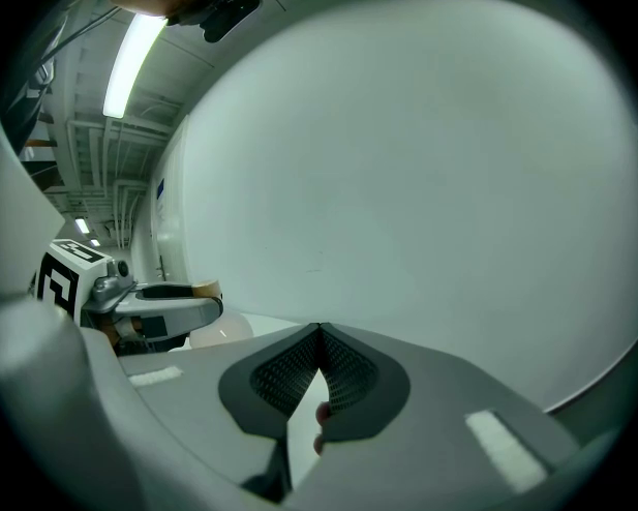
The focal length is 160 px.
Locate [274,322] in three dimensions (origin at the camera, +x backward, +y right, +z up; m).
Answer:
(-0.481, -0.145, -0.218)

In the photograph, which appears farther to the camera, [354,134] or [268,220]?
[268,220]

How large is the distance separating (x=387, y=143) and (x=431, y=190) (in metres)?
0.147

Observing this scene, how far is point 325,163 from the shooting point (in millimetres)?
363

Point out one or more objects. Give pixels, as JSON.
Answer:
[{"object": "container", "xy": [214, 330]}]

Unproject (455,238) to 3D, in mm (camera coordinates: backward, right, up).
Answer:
(-264, 286, 34)

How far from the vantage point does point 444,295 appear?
28.8 cm

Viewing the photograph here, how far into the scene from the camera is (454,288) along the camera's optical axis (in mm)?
276

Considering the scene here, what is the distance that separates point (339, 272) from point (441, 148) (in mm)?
375

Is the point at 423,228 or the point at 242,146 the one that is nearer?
the point at 423,228

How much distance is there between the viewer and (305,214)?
40.8cm

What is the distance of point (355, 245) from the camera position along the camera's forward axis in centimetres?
36.4

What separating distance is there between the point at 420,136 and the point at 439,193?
139 millimetres

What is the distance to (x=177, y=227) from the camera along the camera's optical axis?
82.8 cm

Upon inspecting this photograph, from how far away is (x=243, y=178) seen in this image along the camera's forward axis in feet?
1.611

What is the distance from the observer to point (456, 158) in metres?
0.233

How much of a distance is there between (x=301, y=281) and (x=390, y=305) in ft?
0.806

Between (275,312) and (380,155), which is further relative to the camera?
(275,312)
